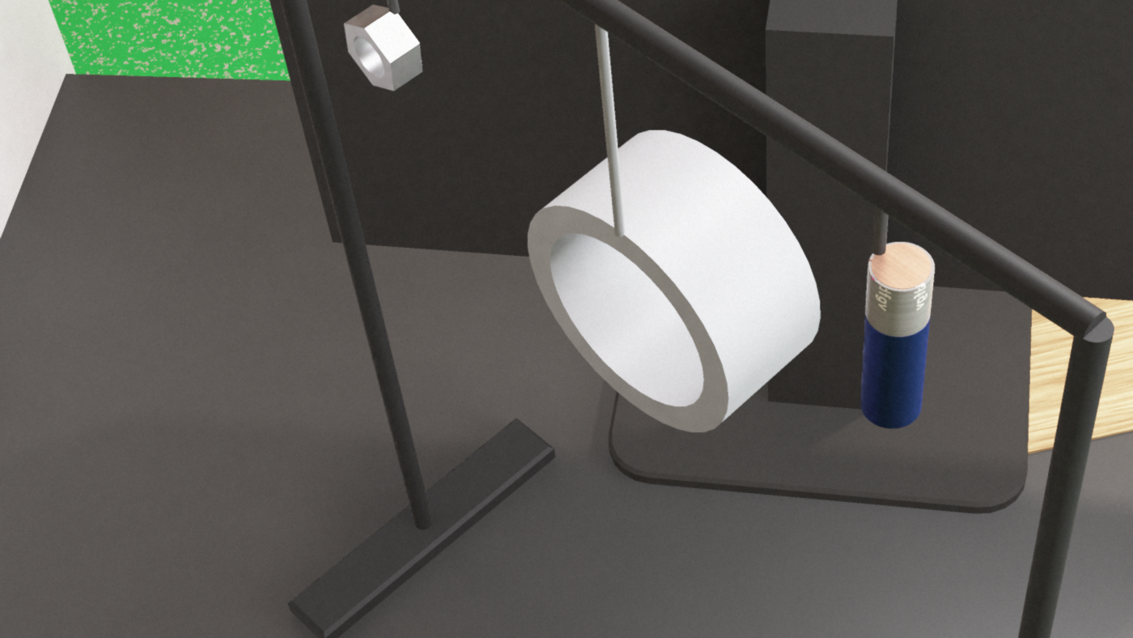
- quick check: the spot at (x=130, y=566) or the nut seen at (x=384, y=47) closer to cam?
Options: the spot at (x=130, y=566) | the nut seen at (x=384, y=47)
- the nut seen at (x=384, y=47)
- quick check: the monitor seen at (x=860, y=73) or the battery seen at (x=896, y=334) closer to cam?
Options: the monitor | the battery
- the battery
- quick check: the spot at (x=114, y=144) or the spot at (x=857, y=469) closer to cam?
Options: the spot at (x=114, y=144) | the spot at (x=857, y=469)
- the spot at (x=857, y=469)
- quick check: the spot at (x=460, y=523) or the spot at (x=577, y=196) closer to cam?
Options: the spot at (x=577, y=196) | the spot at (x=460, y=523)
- the spot at (x=577, y=196)
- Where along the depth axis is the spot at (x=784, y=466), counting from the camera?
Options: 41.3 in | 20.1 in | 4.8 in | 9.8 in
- 41.3 in
